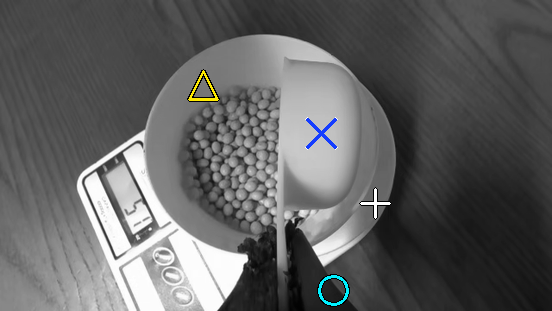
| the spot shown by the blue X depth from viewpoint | 9.4 cm |
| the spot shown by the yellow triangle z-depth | 17.1 cm |
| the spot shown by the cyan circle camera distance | 6.0 cm |
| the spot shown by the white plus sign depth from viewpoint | 17.7 cm |
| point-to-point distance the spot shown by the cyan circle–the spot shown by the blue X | 5.0 cm |
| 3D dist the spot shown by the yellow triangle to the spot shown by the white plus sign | 13.0 cm |
